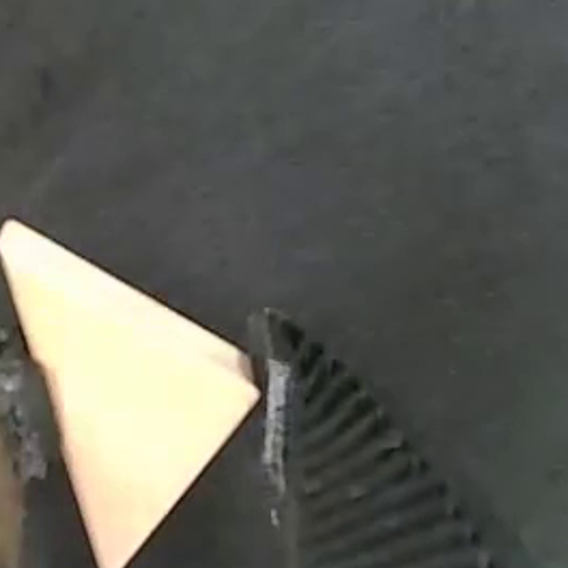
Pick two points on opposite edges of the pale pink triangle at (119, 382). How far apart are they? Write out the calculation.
Physical size ≈ 2.7 cm
Edges: (52, 404), (234, 346)
Size in the image = √((234 - 52)² + (404 - 346)²) = 191 px
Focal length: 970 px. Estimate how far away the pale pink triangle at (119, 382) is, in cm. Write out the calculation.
Depth = focal length × physical size / size in the image = 970 × 2.7 / 191 = 13.7 cm
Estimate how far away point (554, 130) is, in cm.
16.7
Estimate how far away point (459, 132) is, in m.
0.161
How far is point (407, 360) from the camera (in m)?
0.164
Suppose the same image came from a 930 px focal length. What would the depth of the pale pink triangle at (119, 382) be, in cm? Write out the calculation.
Depth = focal length × physical size / size in the image = 930 × 2.7 / 191 = 13.1 cm
